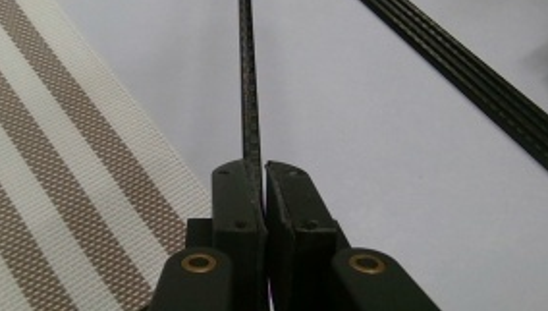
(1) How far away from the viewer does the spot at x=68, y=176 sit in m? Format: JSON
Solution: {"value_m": 0.146}
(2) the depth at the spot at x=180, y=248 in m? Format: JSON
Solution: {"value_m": 0.143}
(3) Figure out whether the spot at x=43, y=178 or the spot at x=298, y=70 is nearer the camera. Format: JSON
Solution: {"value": "spot at x=43, y=178"}
